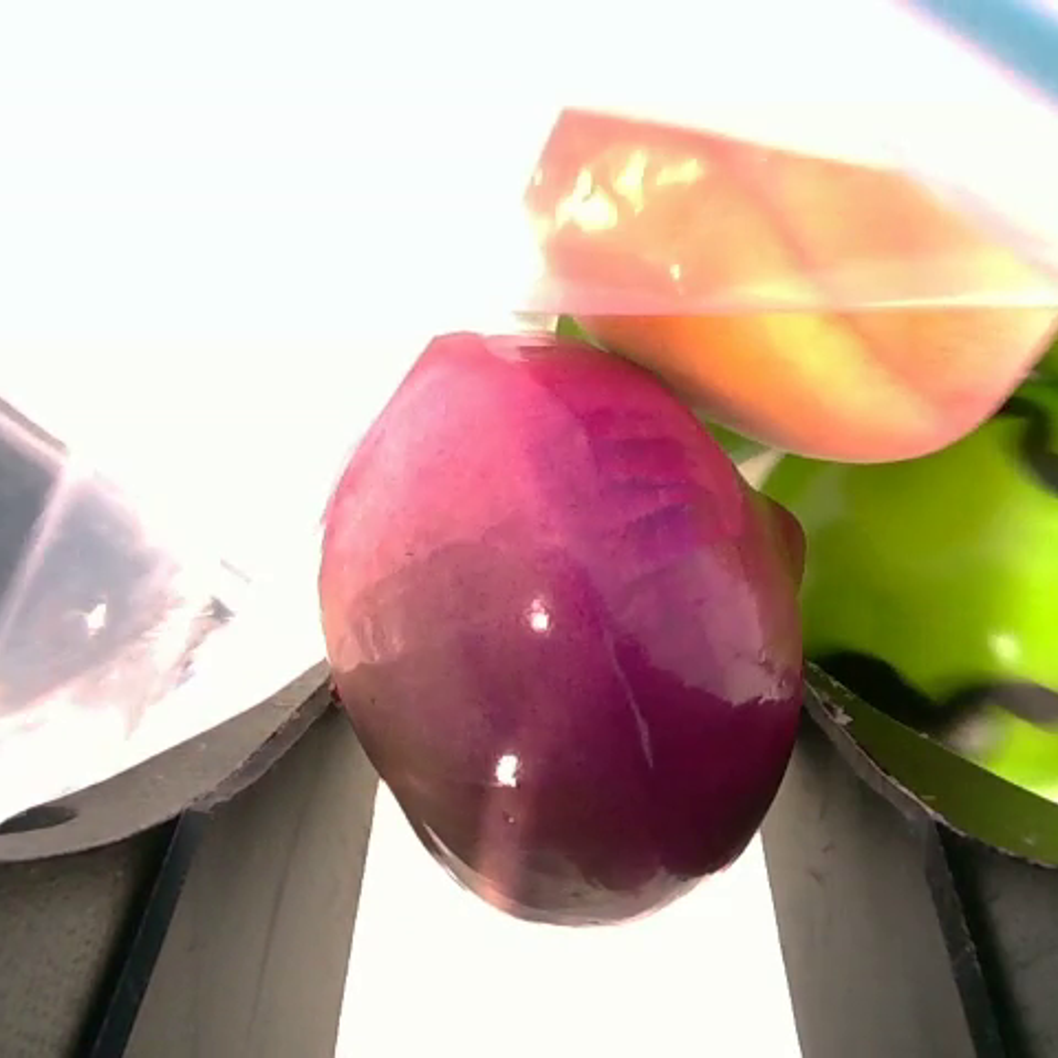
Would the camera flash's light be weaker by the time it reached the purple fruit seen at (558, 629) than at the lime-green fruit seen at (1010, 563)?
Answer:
no
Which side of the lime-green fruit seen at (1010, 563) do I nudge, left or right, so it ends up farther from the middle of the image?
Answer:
left
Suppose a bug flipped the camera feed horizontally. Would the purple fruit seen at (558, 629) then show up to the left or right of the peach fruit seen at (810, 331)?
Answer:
right
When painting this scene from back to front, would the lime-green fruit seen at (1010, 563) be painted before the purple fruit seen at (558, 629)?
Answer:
yes
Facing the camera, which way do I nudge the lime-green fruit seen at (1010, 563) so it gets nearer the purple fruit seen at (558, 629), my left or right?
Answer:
right
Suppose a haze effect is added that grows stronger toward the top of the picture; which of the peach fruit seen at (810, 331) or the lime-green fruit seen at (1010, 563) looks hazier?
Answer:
the peach fruit
